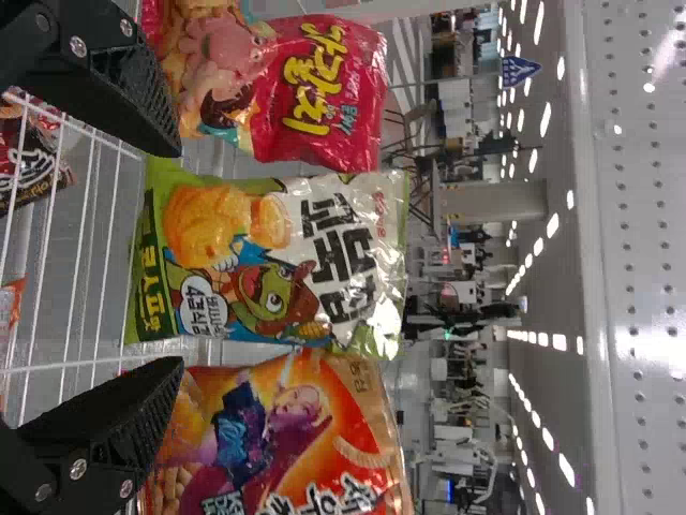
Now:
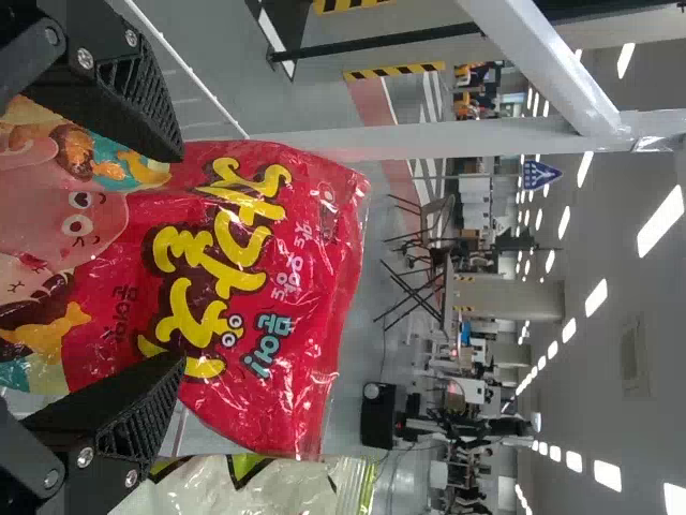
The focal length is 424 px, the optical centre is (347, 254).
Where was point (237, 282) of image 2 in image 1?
[328, 89]
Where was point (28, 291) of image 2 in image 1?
[235, 92]
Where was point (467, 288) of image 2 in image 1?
[454, 195]
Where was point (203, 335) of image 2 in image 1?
[317, 114]
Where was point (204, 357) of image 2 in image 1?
[319, 125]
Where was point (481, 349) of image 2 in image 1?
[471, 252]
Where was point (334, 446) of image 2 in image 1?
hidden
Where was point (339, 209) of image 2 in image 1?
[371, 51]
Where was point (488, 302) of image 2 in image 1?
[475, 206]
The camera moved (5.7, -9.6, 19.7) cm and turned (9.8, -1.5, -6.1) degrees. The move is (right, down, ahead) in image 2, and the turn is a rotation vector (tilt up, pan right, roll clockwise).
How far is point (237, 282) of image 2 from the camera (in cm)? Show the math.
In image 1: (328, 89)
Lens distortion: small
Corrected for the turn = (328, 89) rotated by (-9.8, 1.5, 6.1) degrees = (353, 168)
Shift in x = 353 − 237 = 116 px
Pixels from centre = 353 − 347 = 6 px
Depth = (focal length × move right − pixels from centre × move ahead) / shift = (424 × 5.7 − 6 × 19.7) / 116 = (2416.8 − 118.2) / 116 = 2298.6 / 116 = 19.8 cm
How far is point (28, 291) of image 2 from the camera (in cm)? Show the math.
In image 1: (235, 92)
Lens distortion: small
Corrected for the turn = (235, 92) rotated by (-9.8, 1.5, 6.1) degrees = (265, 162)
Shift in x = 265 − 28 = 237 px
Pixels from centre = 265 − 347 = -82 px
Depth = (focal length × move right − pixels from centre × move ahead) / shift = (424 × 5.7 − (-82) × 19.7) / 237 = (2416.8 − (-1615.4)) / 237 = 4032.2 / 237 = 17.0 cm
